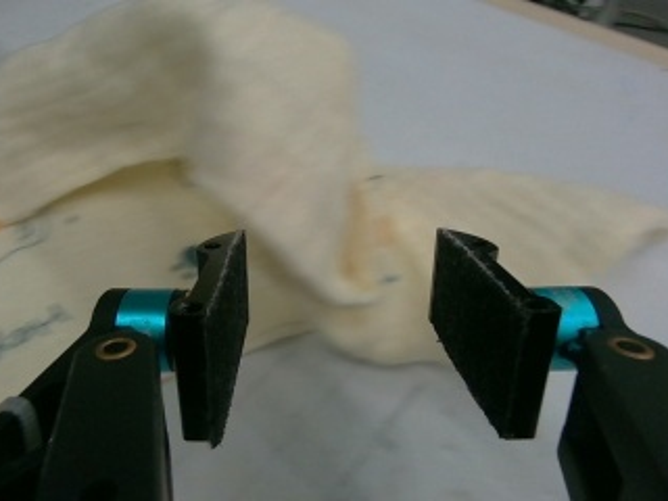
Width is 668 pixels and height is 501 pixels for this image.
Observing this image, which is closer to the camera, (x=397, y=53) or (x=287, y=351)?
(x=287, y=351)

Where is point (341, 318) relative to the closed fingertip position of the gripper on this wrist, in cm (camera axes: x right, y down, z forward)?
(0.4, 1.8, 5.0)

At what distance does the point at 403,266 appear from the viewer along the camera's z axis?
0.179m

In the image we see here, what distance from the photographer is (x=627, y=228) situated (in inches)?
7.97

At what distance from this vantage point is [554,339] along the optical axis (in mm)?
72

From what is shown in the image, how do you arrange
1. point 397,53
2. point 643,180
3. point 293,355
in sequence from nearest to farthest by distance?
1. point 293,355
2. point 643,180
3. point 397,53

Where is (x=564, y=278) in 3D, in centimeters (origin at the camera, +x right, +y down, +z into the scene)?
(8.9, 1.1, 18.3)

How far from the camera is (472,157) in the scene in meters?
0.223

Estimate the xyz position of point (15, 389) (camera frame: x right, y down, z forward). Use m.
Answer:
(-0.103, 0.045, 0.137)

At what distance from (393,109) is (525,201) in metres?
0.082

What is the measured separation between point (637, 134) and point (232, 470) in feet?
0.815

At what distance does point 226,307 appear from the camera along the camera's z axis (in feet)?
0.264

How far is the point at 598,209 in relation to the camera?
20.8cm

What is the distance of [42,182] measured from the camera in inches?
7.19

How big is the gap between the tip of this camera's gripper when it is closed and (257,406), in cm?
5.7

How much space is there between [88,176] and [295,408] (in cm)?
13.0

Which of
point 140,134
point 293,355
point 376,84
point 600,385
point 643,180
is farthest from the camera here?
point 376,84

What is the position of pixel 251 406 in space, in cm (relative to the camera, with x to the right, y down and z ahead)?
(-2.6, 4.9, 14.2)

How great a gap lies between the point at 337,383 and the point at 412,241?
6.8 cm

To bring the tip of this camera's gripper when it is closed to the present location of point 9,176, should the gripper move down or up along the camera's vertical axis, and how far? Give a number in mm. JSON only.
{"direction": "up", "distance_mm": 38}

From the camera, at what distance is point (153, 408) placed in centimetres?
5.3

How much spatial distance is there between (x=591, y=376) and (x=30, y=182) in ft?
0.680

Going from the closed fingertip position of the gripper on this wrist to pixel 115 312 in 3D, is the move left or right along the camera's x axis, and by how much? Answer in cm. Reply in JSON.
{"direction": "left", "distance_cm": 3.6}

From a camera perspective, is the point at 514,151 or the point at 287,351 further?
the point at 514,151

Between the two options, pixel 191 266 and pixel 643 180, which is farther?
pixel 643 180

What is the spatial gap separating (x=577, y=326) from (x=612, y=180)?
171mm

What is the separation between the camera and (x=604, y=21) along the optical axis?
157.0 cm
